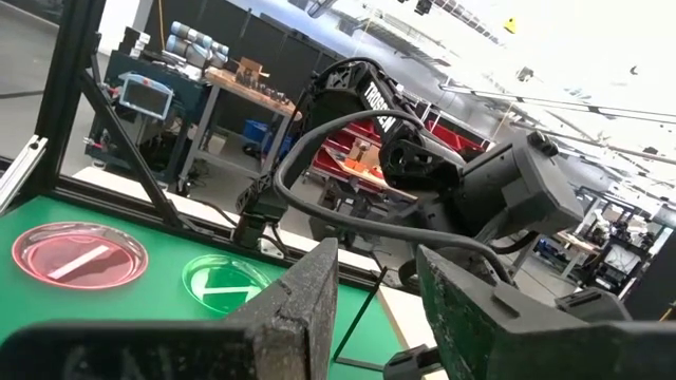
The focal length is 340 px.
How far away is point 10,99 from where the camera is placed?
8.382 feet

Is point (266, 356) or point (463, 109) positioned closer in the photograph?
point (266, 356)

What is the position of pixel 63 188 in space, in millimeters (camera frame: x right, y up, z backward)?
(-481, 5, -588)

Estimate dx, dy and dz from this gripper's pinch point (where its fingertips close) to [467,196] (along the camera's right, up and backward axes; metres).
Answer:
(0.089, 0.014, -0.158)

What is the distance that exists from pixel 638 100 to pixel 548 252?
2621 millimetres

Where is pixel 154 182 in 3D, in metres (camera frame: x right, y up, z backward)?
(-0.324, 0.016, -0.593)

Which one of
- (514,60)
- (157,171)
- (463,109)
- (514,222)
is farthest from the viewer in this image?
(463,109)

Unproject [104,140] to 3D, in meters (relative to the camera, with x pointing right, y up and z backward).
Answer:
(-1.539, 0.328, -2.205)

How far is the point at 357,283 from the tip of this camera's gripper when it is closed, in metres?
0.665

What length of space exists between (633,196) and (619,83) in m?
1.852

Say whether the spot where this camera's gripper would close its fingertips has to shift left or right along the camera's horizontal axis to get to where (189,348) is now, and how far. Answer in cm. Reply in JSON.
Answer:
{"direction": "left", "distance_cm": 2.7}

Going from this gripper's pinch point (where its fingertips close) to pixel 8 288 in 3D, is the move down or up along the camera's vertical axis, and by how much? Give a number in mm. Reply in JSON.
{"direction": "down", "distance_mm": 92}

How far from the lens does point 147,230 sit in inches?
23.56

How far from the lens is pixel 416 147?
0.303 metres

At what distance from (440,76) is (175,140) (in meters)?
3.703

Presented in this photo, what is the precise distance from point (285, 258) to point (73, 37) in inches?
19.72

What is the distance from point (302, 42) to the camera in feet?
12.200

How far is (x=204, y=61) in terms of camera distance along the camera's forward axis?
2329mm

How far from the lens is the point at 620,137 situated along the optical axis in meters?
4.531

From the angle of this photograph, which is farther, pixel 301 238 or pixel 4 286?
pixel 301 238

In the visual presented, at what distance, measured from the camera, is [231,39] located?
3.510 metres

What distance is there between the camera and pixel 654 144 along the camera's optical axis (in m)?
4.379

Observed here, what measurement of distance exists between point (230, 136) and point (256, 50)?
3.514 feet

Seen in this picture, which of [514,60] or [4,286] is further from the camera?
[514,60]

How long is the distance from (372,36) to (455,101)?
1.533 meters

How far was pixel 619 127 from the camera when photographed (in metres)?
4.423

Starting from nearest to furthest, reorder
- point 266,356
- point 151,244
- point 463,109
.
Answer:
point 266,356, point 151,244, point 463,109
